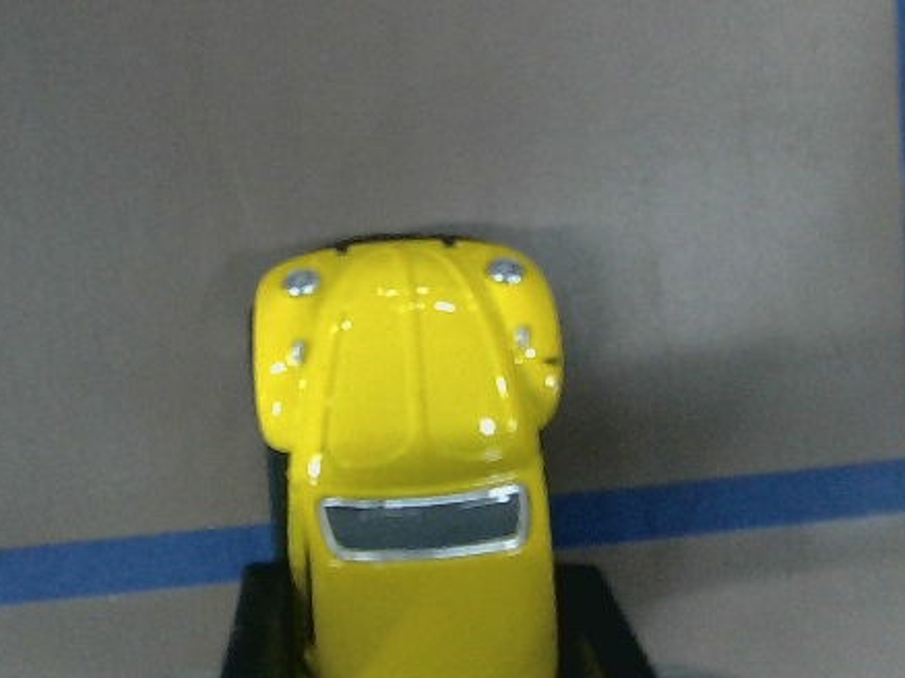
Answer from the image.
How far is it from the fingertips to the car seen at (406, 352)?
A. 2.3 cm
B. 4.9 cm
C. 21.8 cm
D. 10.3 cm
B.
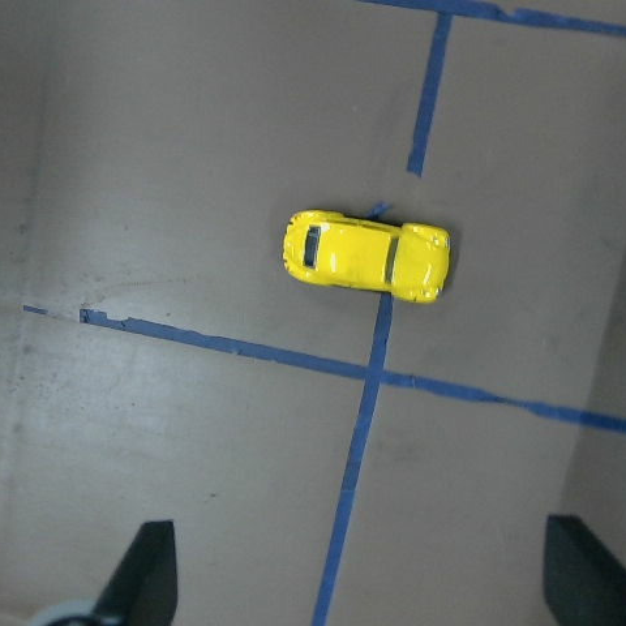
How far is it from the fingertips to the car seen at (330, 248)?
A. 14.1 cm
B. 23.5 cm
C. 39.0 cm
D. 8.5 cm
B.
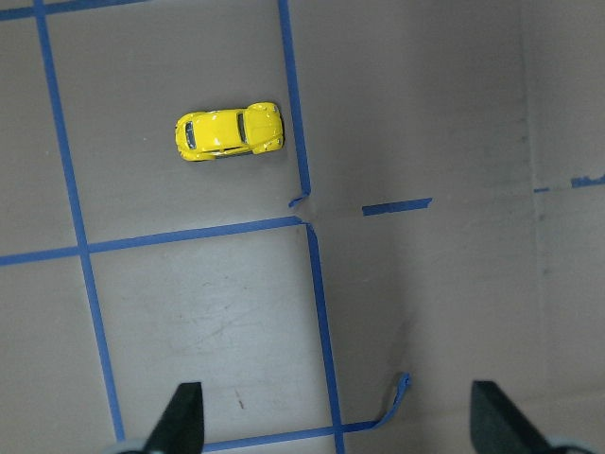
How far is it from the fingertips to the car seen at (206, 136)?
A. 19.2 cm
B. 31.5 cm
B.
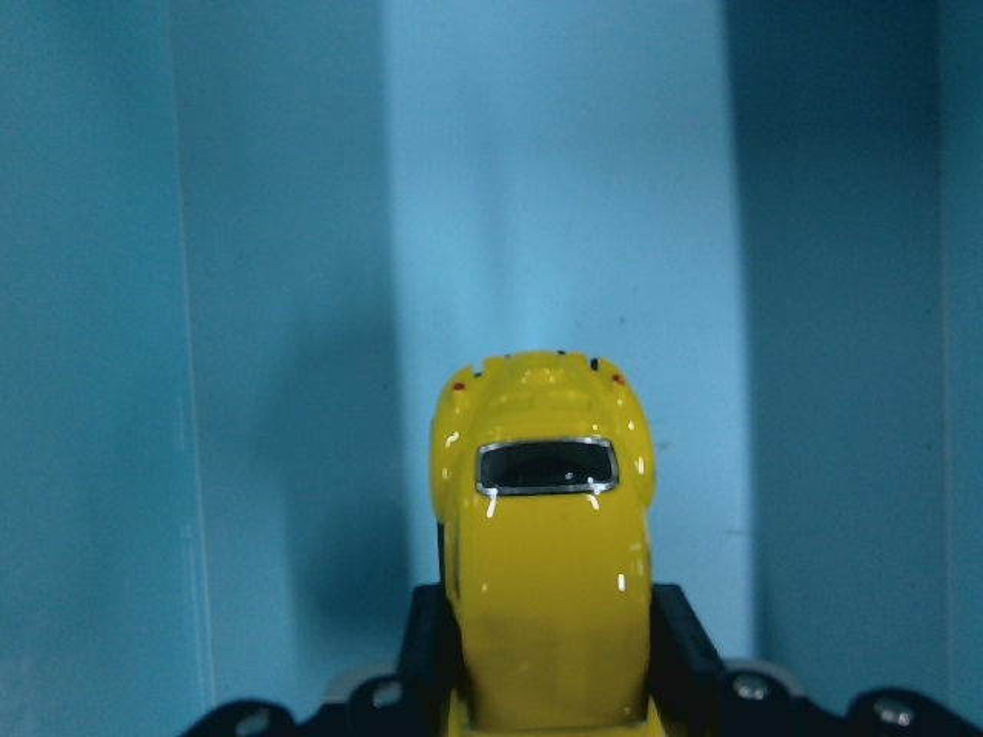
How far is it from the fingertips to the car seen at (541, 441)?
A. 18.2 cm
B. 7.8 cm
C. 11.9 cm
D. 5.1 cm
D.
